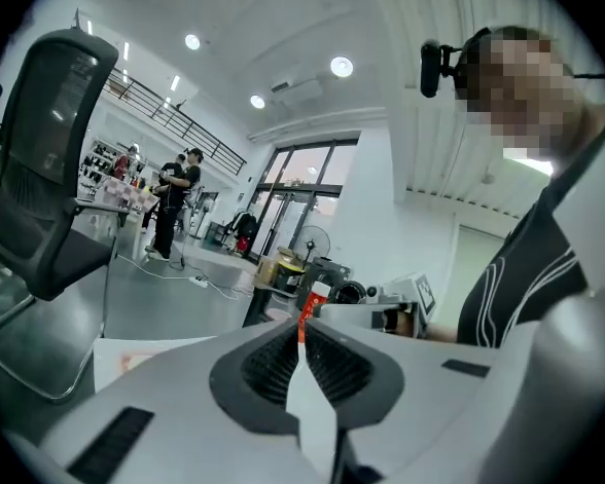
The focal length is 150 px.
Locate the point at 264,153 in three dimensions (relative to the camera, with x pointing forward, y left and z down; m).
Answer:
(5.663, 1.509, -3.577)

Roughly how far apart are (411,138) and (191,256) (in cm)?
403.0

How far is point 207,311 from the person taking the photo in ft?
4.349

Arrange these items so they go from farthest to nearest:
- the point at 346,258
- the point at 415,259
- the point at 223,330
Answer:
the point at 346,258, the point at 415,259, the point at 223,330

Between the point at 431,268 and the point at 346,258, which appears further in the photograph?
the point at 346,258

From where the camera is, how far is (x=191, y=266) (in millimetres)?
2194

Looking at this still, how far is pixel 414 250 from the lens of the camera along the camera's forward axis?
7.951ft

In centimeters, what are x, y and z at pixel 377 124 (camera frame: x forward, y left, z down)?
(347.1, -208.8, -326.3)

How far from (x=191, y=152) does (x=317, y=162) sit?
3729 mm

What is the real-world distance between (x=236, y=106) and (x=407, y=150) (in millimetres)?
6306

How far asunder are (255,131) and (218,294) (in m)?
6.894

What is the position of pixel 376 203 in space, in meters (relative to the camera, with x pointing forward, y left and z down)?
(3.013, -1.531, -0.790)

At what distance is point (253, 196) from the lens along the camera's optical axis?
5728 millimetres

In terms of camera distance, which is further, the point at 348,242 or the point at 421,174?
the point at 348,242

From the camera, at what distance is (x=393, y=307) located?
16.4cm

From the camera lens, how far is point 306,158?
493.6 centimetres

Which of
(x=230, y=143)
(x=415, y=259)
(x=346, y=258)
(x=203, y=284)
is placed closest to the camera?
(x=203, y=284)

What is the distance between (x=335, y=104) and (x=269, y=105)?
2427 mm

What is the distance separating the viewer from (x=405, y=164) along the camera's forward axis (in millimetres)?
1845

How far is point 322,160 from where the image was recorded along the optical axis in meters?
4.518

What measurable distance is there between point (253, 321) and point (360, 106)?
556.0cm

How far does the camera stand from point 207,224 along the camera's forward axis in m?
5.369

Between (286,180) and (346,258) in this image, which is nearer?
(346,258)
